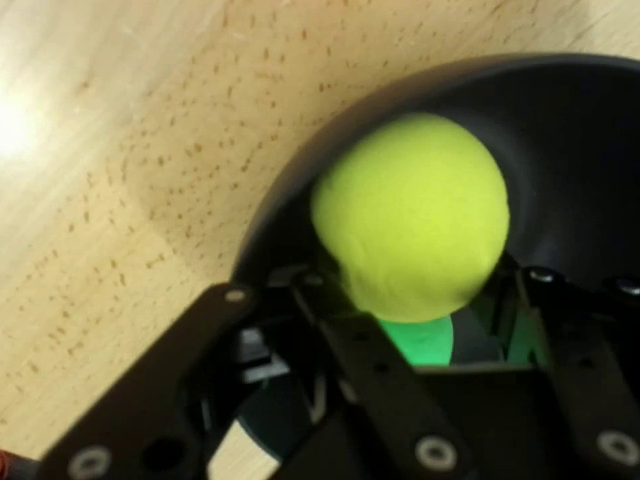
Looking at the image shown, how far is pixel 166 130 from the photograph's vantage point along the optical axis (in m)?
0.164

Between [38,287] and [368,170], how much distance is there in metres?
0.138

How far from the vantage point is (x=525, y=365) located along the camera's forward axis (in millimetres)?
98

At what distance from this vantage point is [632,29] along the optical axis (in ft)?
0.568

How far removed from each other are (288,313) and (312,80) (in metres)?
0.084

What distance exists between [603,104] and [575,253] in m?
0.072

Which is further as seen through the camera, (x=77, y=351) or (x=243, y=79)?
(x=77, y=351)

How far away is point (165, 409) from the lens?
86 mm

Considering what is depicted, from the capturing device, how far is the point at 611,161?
0.168 m

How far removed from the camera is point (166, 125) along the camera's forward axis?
0.164 m

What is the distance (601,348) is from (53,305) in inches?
7.47

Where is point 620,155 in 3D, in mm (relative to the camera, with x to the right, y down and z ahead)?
(102, -29, 164)

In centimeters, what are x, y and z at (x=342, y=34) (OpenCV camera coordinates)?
(0.7, -6.7, 15.7)

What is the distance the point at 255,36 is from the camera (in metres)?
0.153

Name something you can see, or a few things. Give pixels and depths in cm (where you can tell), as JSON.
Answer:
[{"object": "yellow ball", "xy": [413, 207], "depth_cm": 13.6}, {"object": "green ball", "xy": [424, 341]}]

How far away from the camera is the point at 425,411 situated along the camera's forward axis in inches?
3.04

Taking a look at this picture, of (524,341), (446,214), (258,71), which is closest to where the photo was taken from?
(524,341)

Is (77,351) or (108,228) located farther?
(77,351)
